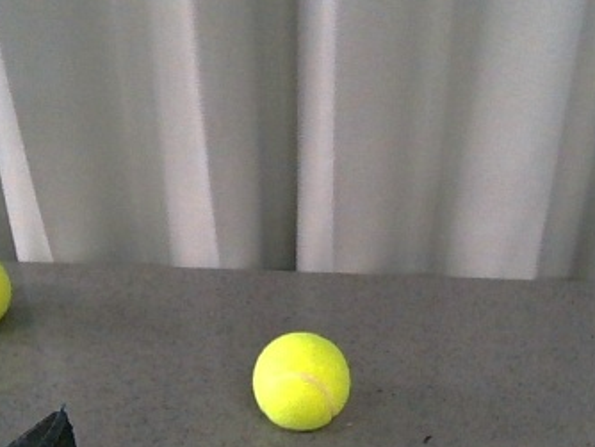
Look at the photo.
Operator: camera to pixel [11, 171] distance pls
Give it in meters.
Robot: about 0.677 m
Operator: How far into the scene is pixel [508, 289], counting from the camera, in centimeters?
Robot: about 67.8 cm
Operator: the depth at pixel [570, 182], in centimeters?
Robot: about 67.0 cm
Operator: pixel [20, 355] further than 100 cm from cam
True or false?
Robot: false
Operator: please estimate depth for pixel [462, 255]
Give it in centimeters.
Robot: about 70.4 cm
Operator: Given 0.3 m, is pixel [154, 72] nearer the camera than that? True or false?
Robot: false
